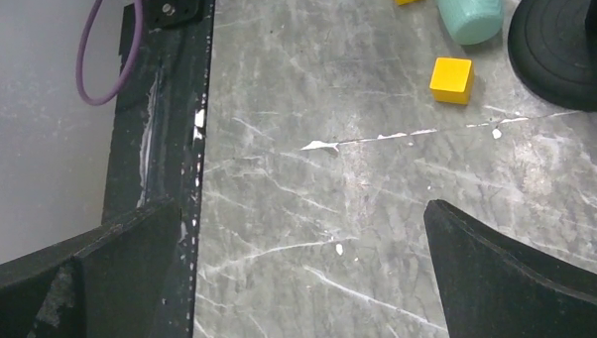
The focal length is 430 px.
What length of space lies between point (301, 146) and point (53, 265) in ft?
0.936

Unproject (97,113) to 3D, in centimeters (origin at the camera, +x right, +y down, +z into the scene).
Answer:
(-22.5, -6.2, 48.8)

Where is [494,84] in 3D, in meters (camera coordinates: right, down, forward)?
(0.144, -0.062, 0.308)

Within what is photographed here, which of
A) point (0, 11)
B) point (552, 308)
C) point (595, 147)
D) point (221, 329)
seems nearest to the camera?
point (552, 308)

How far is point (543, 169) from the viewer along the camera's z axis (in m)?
0.281

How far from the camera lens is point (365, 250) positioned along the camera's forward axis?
12.69 inches

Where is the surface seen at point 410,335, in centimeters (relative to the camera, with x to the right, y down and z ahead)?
(7.7, 11.4, 29.6)

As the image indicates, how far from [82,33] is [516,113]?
1.599 ft

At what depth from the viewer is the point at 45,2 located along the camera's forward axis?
1.944ft

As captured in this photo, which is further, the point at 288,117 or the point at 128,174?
the point at 128,174

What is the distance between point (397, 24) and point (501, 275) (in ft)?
0.997

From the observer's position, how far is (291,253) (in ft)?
1.143

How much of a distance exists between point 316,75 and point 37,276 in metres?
0.317

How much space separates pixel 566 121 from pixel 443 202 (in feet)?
0.652

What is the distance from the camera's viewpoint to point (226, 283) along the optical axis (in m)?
0.368

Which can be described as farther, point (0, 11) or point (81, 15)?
point (0, 11)

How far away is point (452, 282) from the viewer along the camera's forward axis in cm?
12.1

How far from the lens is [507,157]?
0.962 feet

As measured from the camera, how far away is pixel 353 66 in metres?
0.363

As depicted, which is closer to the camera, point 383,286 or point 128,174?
point 383,286

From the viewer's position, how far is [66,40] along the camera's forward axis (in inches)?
21.61

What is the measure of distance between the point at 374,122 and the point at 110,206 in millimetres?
280

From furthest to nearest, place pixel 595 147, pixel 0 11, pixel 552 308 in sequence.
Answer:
pixel 0 11
pixel 595 147
pixel 552 308
